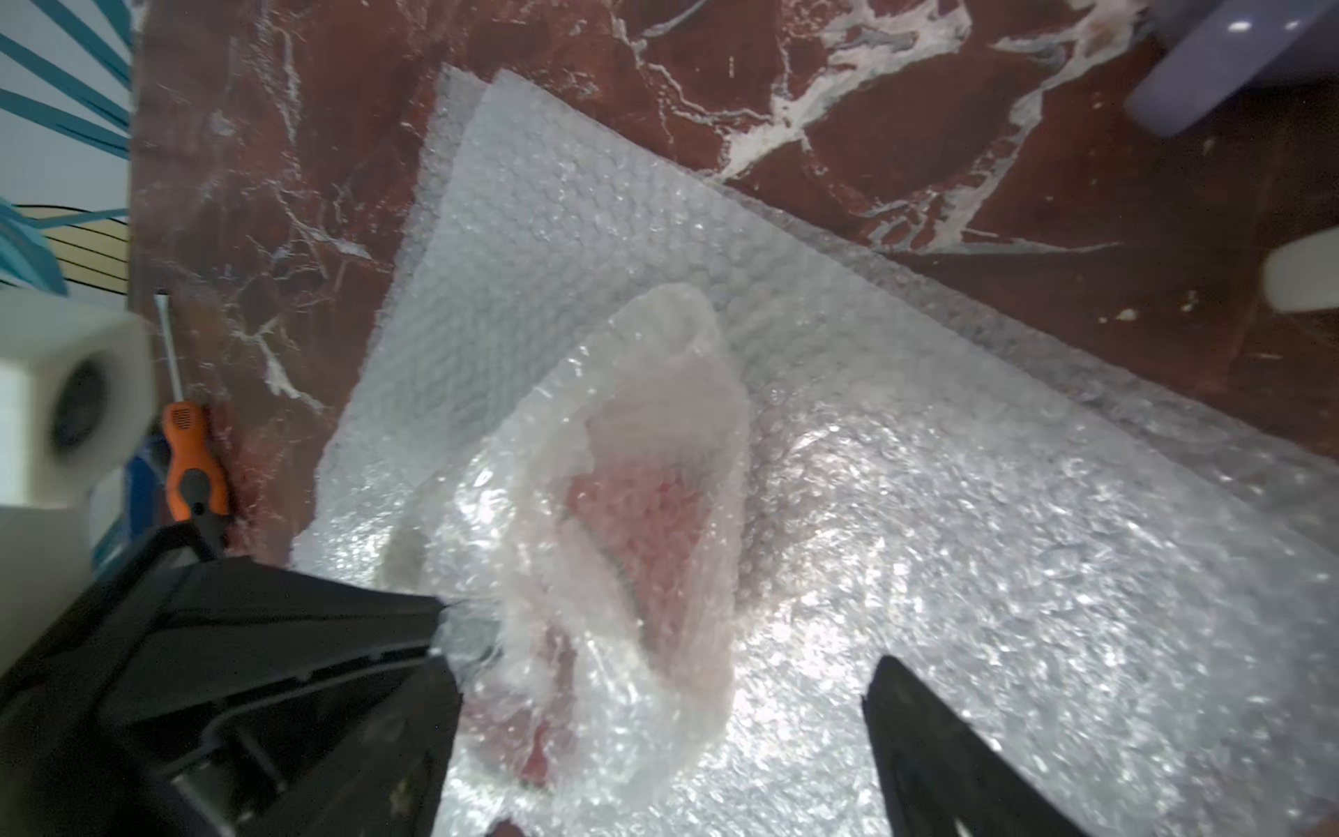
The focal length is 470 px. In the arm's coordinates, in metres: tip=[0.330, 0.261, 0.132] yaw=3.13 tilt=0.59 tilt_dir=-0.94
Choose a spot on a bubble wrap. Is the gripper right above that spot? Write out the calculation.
Bubble wrap: pixel (969, 533)
Going straight down, the gripper lands at: (761, 540)
Gap right in the picture ≈ 0.076 m
Gap up in the picture ≈ 0.010 m
Picture right, in the arm's axes = (cos(yaw), sin(yaw)) = (cos(3.13), sin(3.13)) = (-1.000, 0.012)
Picture up, in the arm's axes = (-sin(yaw), cos(yaw)) = (-0.012, -1.000)
Move = gap right × picture right + gap up × picture up = 0.076 × (-1.000, 0.012) + 0.010 × (-0.012, -1.000) = (-0.076, -0.009) m
New position = tip + move = (0.330, 0.261) + (-0.076, -0.009) = (0.254, 0.252) m
Distance to move = √((-0.076)² + (-0.009)²) = 0.077 m
Lined up (within 0.02 m)? 0.077 ≥ 0.02, so no
